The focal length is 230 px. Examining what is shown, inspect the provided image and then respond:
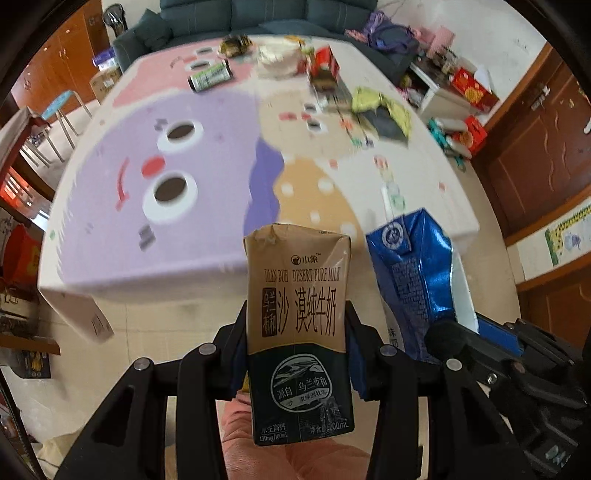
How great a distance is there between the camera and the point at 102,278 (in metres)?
0.177

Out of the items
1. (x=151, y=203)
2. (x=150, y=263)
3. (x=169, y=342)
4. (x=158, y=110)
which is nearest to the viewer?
(x=150, y=263)

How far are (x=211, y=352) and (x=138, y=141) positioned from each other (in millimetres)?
319

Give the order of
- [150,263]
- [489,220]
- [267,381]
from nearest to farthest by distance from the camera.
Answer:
[267,381]
[150,263]
[489,220]

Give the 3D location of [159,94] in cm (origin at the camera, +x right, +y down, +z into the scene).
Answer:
(-24.3, -28.1, 28.4)

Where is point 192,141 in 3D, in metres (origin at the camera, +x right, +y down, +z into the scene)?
(-0.130, -0.138, 0.246)

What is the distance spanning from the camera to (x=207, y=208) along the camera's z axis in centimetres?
21.5

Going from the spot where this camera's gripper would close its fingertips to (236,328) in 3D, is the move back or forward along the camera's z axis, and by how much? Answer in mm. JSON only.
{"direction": "back", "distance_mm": 45}

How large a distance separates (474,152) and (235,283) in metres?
1.984

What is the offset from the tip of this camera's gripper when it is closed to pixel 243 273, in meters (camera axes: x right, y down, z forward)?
(-0.050, -0.012, 0.092)

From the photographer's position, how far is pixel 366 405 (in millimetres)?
728

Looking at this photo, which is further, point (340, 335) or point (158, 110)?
point (158, 110)

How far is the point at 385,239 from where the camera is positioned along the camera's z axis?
10.3 cm

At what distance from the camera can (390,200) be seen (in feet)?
0.815

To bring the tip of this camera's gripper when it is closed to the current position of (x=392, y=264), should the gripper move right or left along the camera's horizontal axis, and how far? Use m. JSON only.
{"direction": "right", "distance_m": 0.047}

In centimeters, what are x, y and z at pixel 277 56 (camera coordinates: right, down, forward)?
(-2.7, -31.1, 26.6)

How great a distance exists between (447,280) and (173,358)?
0.907 m

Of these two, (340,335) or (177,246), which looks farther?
(177,246)

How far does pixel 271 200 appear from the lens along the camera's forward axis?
0.227m

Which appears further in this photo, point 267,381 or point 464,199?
point 464,199

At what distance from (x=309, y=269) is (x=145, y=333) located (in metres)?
0.923

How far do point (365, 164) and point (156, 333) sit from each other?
2.914 ft

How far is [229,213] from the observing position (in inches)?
8.52

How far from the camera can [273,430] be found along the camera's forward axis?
0.069 metres

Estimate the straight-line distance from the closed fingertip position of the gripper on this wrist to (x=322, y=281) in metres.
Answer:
0.049

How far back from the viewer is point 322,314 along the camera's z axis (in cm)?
8.6

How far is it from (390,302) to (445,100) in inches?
69.67
